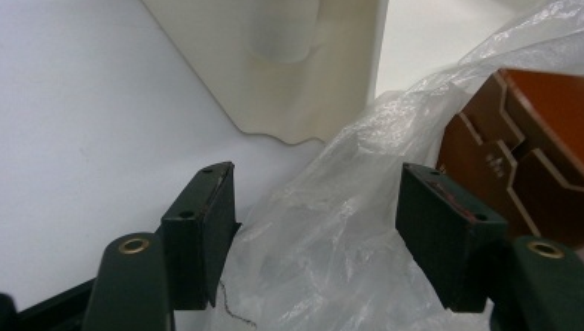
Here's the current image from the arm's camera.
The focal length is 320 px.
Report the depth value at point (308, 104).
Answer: 126 millimeters
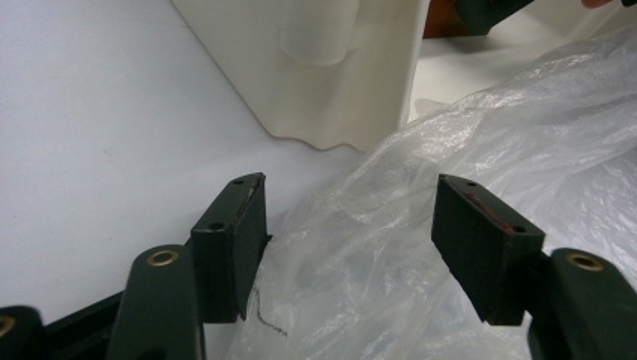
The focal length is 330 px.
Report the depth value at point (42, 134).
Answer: 124 millimeters
